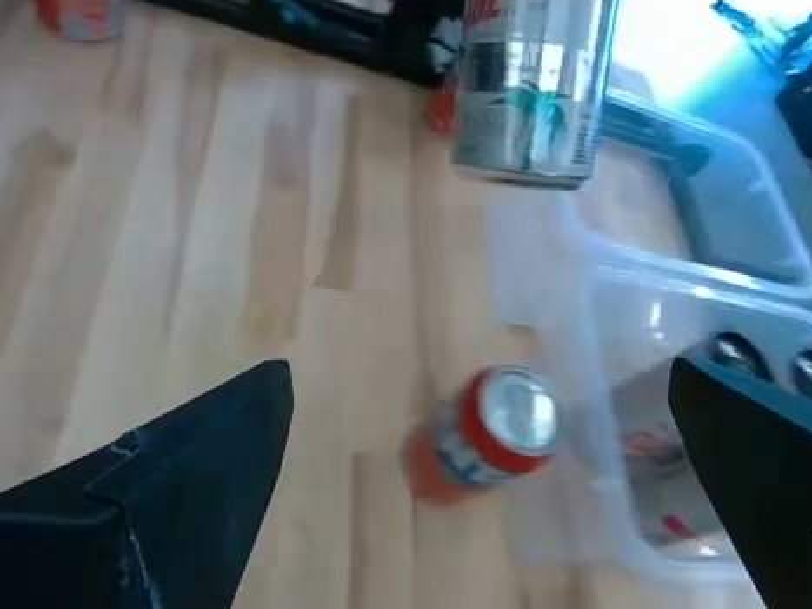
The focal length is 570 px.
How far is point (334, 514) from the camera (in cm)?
37.2
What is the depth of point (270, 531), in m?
0.35
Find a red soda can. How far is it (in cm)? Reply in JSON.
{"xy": [485, 441], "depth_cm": 31.2}
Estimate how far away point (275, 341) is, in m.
0.41
